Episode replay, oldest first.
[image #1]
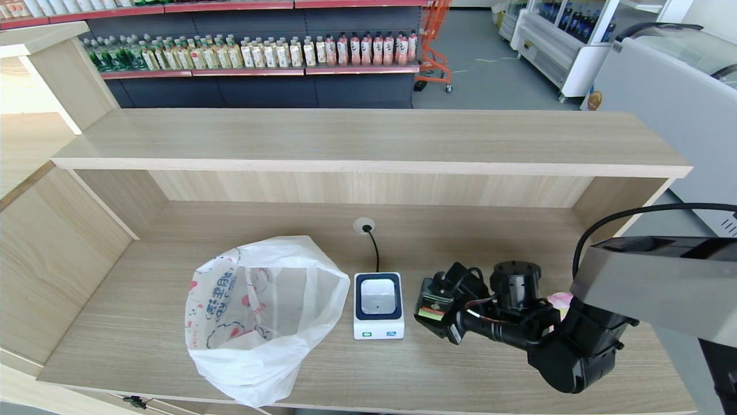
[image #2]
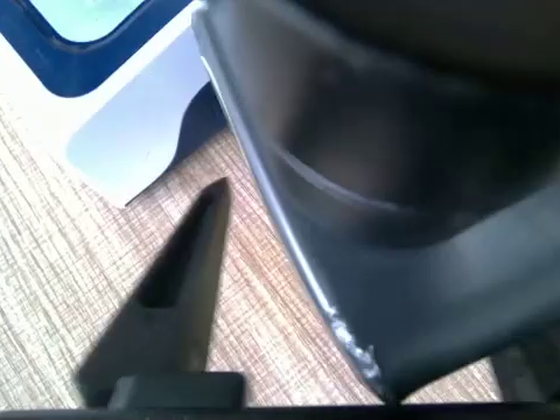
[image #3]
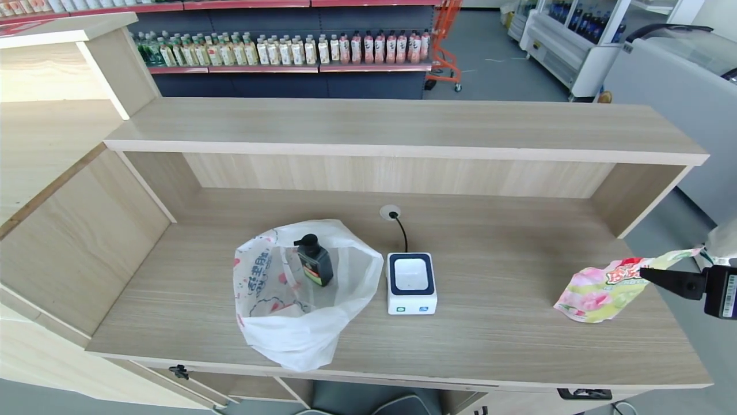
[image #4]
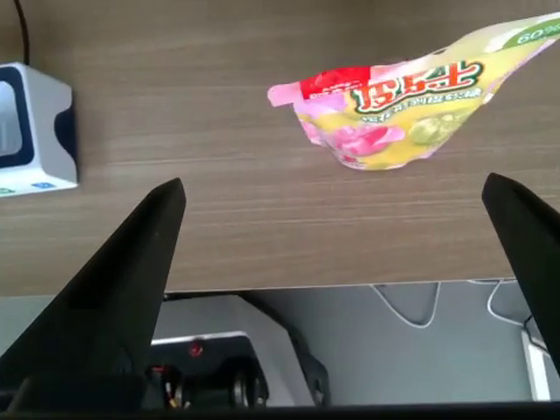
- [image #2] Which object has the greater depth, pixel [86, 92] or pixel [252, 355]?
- Pixel [252, 355]
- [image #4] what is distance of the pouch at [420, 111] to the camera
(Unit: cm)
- 24.8cm
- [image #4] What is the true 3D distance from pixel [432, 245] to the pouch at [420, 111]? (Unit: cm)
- 15.5cm
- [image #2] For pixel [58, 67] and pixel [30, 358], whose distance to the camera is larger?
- Pixel [30, 358]
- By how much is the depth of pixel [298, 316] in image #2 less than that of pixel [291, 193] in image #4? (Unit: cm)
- 23.0cm
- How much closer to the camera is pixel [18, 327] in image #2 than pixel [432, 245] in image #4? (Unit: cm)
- 20.9cm
